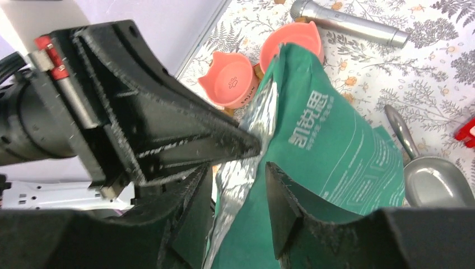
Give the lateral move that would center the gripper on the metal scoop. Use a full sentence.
With respect to the gripper tips, the lateral displacement of the metal scoop is 30.9 centimetres to the right.
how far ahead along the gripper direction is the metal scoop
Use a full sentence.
The forward distance from the fingertips along the approach axis to the metal scoop is 9.8 centimetres.
